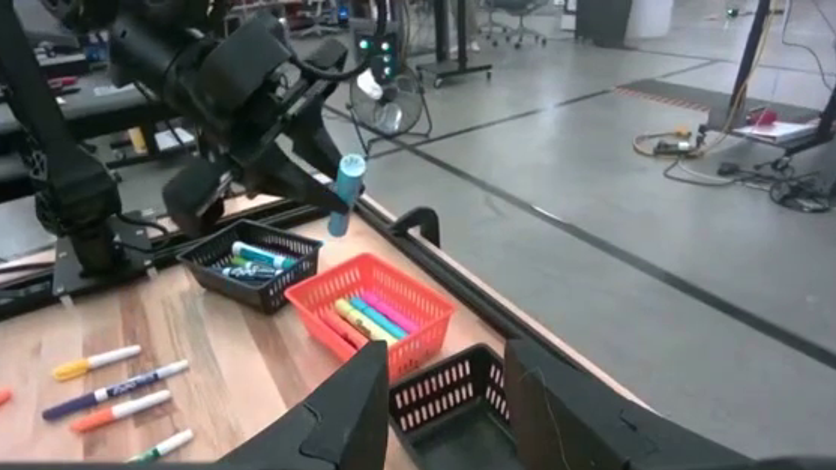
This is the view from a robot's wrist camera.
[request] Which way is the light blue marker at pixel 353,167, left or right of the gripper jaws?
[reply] left
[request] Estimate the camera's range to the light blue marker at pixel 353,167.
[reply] ~14.3 in
